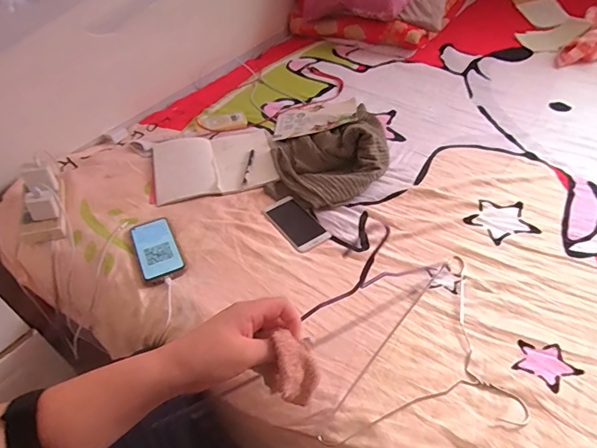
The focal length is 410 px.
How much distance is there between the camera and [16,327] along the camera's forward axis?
2.404ft

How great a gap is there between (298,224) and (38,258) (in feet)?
1.706

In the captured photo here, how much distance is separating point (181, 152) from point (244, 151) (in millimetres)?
148

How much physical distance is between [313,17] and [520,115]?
702 millimetres

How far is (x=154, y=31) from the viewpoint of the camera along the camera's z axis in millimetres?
1115

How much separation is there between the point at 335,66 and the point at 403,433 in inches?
41.61

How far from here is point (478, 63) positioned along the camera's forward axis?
3.962 ft

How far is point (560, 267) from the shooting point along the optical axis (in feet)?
2.306

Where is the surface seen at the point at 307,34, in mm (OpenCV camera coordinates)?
(29, -657, 1423)

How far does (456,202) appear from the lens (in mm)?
813

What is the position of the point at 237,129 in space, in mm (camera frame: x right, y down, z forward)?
(-155, -240, 1042)

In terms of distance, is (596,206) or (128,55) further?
(128,55)

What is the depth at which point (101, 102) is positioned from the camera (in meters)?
1.187

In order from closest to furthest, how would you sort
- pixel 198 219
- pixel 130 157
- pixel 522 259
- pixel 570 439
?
pixel 570 439
pixel 522 259
pixel 198 219
pixel 130 157

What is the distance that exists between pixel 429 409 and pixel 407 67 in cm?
98.0

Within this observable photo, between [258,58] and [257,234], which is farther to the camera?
[258,58]

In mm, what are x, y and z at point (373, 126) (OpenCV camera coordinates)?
(175, -227, 960)

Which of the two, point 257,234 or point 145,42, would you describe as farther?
point 145,42

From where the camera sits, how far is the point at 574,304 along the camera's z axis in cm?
64.9

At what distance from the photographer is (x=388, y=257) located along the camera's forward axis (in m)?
0.732

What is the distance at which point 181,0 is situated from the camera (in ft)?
3.691

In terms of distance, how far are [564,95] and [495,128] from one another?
24.6 centimetres

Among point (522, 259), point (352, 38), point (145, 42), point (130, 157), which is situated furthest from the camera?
point (352, 38)
